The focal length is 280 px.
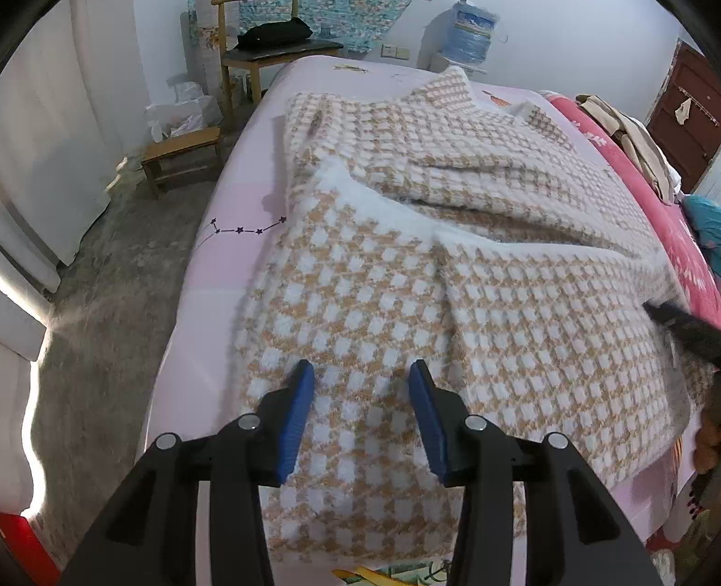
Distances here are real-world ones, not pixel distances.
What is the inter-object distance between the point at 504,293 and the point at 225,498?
0.151m

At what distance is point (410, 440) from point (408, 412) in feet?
0.040

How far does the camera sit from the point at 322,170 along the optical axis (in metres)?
0.142

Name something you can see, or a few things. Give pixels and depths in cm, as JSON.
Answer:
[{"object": "fleecy tan-and-white checked coat", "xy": [450, 277], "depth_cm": 14.2}, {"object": "pink bed", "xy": [233, 249], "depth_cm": 16.1}]

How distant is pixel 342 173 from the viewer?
146 mm

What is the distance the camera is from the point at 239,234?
0.167 metres

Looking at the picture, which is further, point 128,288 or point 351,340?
point 128,288

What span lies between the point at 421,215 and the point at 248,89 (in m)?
1.666

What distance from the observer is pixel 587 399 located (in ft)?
0.341

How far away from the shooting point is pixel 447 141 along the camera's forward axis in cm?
19.9

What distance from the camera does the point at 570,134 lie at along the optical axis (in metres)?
0.368

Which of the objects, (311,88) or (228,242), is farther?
(311,88)

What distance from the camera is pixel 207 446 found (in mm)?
67

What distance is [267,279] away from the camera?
0.130 m

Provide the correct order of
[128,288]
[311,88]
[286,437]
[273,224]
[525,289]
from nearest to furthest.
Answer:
1. [286,437]
2. [525,289]
3. [273,224]
4. [311,88]
5. [128,288]

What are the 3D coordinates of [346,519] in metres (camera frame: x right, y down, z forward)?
(-0.005, 0.084, 0.081)

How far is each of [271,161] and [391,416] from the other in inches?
8.11

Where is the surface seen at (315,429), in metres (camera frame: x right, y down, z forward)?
(-0.018, 0.054, 0.103)
